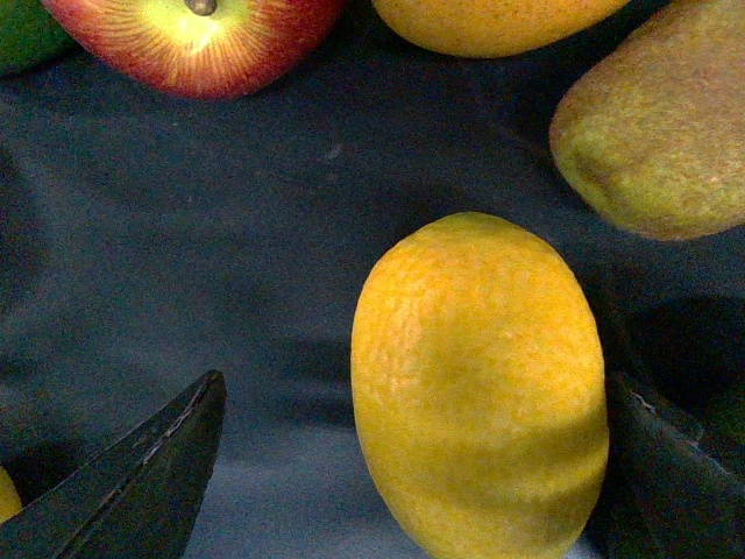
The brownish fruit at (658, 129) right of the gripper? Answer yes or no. yes
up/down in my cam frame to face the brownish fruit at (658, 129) Go up.
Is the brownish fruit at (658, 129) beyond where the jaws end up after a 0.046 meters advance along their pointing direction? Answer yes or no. no
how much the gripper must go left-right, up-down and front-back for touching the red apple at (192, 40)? You'd move 0.049 meters left, 0.066 meters up and 0.043 meters forward.
